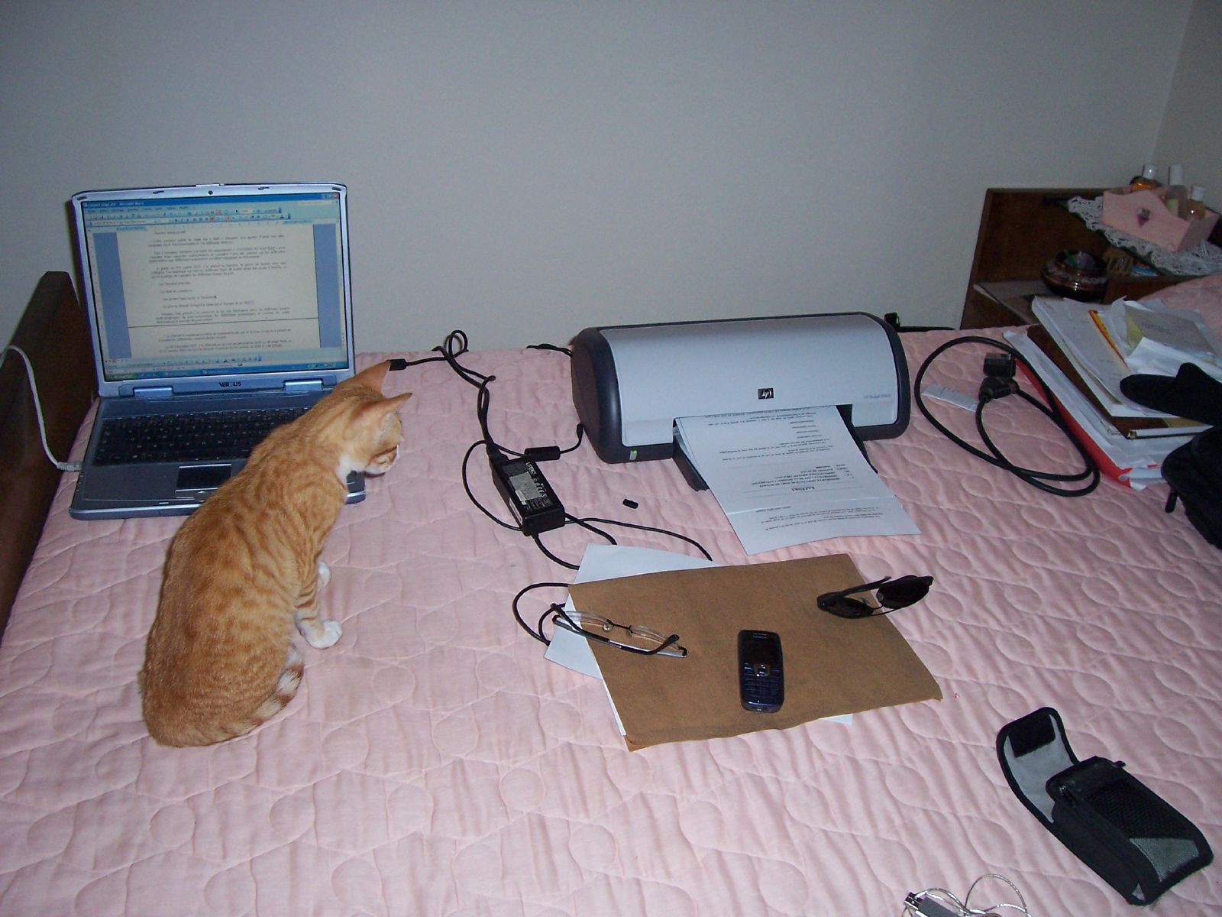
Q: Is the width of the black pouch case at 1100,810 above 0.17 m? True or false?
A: False.
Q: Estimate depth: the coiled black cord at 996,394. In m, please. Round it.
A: 1.51 m.
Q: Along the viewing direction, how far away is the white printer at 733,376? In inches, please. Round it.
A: 54 in.
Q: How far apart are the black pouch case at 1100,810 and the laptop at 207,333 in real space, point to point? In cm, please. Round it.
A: 106 cm.
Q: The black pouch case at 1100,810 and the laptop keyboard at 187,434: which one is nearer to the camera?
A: The black pouch case.
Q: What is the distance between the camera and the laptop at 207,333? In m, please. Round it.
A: 1.36 m.
